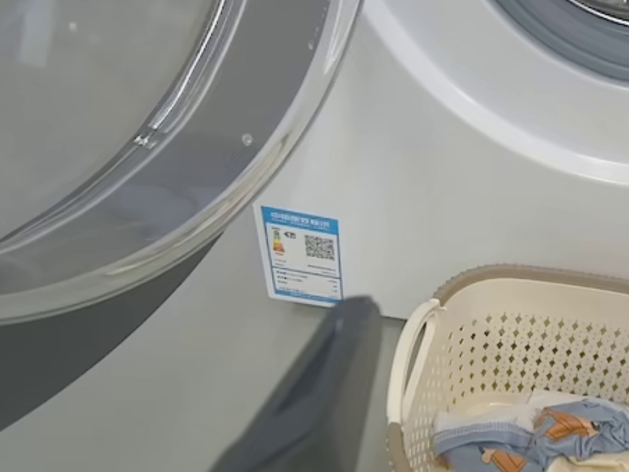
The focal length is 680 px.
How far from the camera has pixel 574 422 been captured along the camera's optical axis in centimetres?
44.8

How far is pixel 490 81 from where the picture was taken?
47.1 cm

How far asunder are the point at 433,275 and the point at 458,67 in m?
0.19

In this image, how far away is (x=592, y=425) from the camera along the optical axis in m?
0.45

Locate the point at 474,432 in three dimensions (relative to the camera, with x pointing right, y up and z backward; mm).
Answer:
(114, -145, -504)

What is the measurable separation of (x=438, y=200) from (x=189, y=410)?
0.26 metres

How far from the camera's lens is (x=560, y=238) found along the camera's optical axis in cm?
52.1

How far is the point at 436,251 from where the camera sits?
570 millimetres

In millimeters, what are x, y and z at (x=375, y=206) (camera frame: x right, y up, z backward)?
(47, 22, -559)

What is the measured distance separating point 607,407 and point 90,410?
40.3 centimetres

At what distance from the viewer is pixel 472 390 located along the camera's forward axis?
57.9cm

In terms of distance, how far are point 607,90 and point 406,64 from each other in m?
0.14

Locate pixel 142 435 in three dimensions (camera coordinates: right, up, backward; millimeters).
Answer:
(-125, -153, -607)

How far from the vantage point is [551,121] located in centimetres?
47.7

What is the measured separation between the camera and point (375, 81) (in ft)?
1.59

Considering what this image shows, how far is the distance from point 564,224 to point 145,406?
364 millimetres

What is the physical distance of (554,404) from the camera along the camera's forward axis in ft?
1.66
